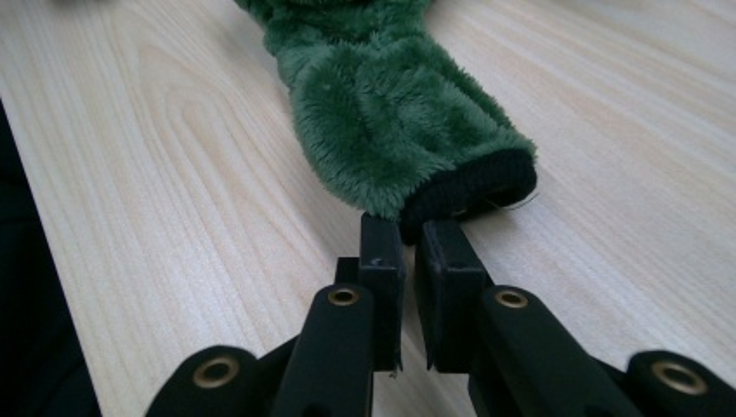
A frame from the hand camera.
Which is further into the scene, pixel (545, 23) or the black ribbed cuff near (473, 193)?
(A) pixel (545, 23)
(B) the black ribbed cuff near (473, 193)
A
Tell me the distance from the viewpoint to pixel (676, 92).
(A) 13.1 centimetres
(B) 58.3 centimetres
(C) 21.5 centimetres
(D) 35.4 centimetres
A
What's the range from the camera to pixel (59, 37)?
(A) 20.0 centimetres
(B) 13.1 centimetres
A
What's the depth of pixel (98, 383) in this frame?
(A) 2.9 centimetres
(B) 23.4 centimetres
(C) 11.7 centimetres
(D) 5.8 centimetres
C
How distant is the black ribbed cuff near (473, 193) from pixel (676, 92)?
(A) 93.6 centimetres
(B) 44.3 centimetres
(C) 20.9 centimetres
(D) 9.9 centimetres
D
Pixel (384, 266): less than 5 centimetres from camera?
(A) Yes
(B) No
B
